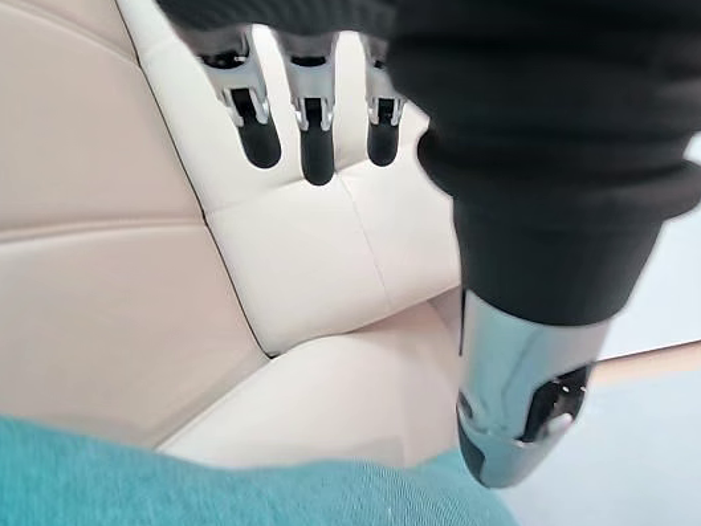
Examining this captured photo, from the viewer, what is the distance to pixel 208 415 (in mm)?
385

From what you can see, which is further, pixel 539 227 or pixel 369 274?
pixel 369 274

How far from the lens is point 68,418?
11.05 inches

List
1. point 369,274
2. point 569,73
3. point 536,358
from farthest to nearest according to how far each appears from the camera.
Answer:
point 369,274 > point 536,358 > point 569,73

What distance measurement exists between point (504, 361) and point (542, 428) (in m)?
0.02

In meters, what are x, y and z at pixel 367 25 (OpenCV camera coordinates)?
(0.003, -0.038, 0.064)

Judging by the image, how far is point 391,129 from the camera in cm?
18.0

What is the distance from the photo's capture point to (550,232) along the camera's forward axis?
0.160 feet

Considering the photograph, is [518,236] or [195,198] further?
[195,198]

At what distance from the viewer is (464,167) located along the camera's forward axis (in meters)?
0.05

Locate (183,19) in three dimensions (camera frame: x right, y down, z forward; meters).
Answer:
(-0.032, -0.047, 0.079)

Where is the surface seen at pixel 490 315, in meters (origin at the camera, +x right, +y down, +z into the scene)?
(0.023, 0.008, 0.063)

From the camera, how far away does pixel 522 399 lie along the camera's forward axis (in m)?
0.07

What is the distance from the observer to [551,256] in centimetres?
5.0

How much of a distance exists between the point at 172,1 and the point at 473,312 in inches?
3.03

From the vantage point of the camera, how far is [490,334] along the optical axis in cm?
6.5

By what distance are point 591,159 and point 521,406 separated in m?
0.05

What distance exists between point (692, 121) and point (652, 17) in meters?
0.01

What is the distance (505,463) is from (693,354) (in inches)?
29.69

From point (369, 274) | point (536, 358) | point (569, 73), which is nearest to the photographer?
point (569, 73)

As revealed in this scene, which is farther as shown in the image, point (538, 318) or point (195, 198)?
point (195, 198)

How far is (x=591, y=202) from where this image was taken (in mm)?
45

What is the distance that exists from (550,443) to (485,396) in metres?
0.02
